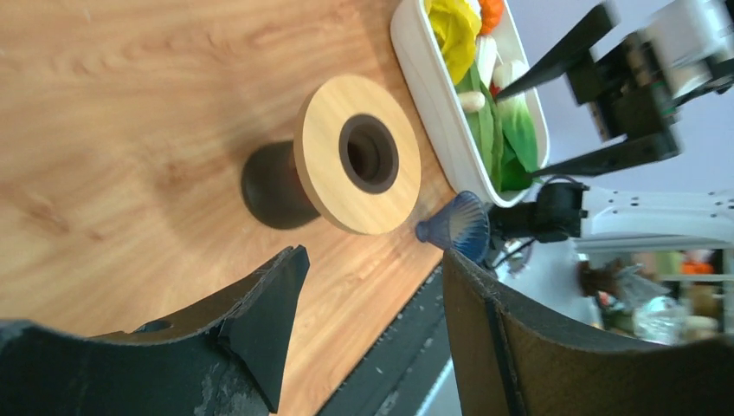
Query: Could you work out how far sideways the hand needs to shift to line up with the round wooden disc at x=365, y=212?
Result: 0.5 centimetres to the left.
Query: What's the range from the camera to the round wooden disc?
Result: 26.9 centimetres.
